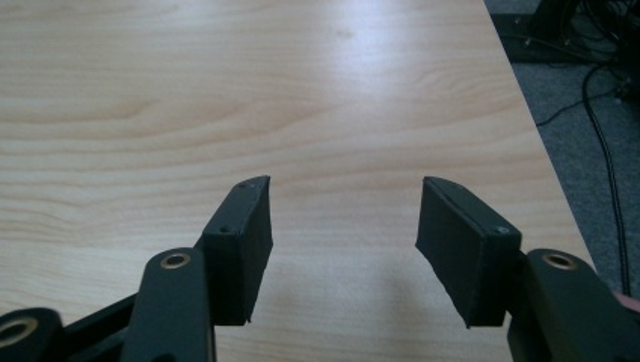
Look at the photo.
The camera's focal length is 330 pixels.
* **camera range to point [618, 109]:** 1161 mm
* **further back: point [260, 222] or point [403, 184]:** point [403, 184]
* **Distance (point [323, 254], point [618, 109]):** 1506 mm
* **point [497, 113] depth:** 170 mm
